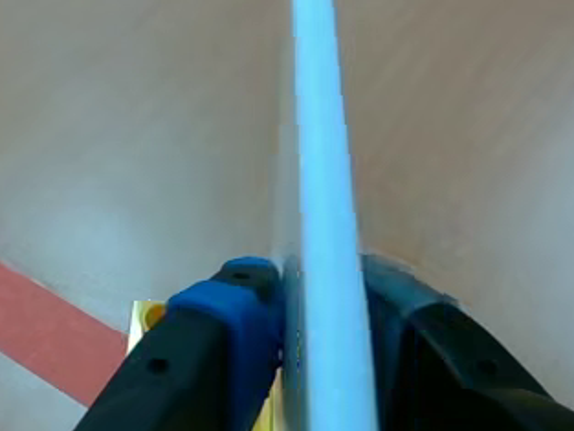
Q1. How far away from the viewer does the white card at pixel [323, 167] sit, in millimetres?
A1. ~100 millimetres.

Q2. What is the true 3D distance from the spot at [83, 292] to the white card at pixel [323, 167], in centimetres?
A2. ~9.8 centimetres.

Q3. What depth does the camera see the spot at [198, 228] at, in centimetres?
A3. ~19.0 centimetres.

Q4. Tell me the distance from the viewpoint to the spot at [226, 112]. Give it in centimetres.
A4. ~21.6 centimetres.

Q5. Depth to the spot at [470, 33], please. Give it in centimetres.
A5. ~24.1 centimetres.

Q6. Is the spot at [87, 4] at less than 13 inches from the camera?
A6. Yes.

